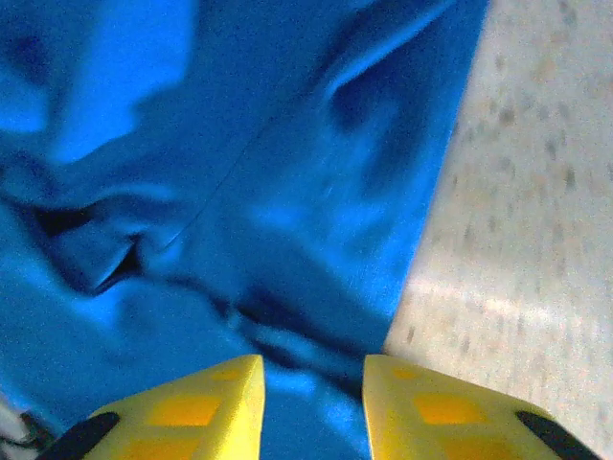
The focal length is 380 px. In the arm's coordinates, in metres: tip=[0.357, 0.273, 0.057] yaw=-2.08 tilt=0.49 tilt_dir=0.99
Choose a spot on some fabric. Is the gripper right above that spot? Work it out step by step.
Fabric: at (220, 165)
Where the gripper would land: (366, 298)
Offset right in the image: about -0.054 m
Offset up in the image: about 0.039 m
Image right, in the arm's axes = (cos(yaw), sin(yaw)) = (cos(-2.08), sin(-2.08)) = (-0.487, -0.873)
Image up, in the arm's axes = (-sin(yaw), cos(yaw)) = (0.873, -0.487)
Move = offset right * image right + offset up * image up = -0.054 * (-0.487, -0.873) + 0.039 * (0.873, -0.487) = (0.060, 0.028) m
New position = tip + move = (0.357, 0.273) + (0.060, 0.028) = (0.417, 0.301) m
Length of the move = sqrt(0.060^2 + 0.028^2) = 0.066 m
Lined up (within 0.02 m)? 0.066 >= 0.02, so no
